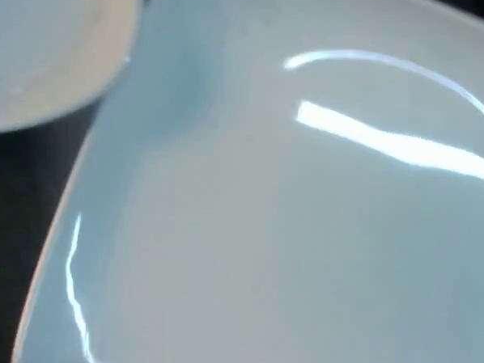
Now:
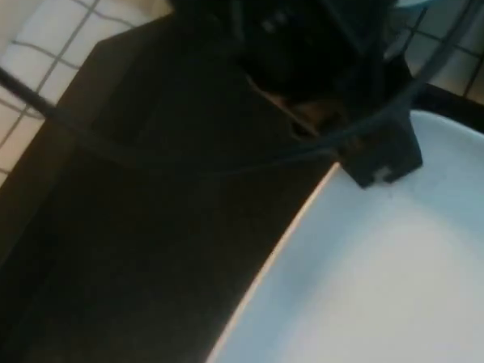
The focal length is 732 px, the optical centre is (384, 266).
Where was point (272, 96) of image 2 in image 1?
moved
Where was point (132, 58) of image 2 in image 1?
out of view
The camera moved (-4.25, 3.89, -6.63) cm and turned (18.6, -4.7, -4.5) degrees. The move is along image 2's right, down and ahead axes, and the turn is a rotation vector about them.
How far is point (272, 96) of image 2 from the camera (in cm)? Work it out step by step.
In image 1: it moved, so can't triangulate
Estimated depth ≈ 29.0 cm
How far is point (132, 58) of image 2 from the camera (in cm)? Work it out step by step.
In image 1: out of view, so can't triangulate
Estimated depth ≈ 42.4 cm
